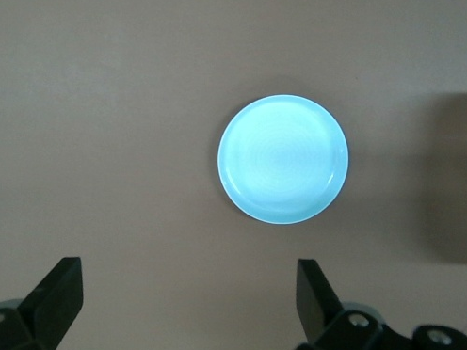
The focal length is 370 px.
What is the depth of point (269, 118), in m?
0.532
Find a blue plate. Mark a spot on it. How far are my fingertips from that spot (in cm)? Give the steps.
Where the fingertips would meet: pixel (189, 279), depth ~ 16.4 cm
Blue plate: pixel (282, 156), depth ~ 53.7 cm
Forward = object depth - fingertip depth = 53.7 - 16.4 = 37.3 cm
Right of the fingertips ~ 11.4 cm
Down from the fingertips ~ -4.0 cm
Straight-line distance = sqrt(forward**2 + right**2 + down**2) = sqrt(37.3**2 + 11.4**2 + (-4.0)**2) = 39.2 cm
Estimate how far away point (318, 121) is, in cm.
52.8
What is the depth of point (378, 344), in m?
0.097
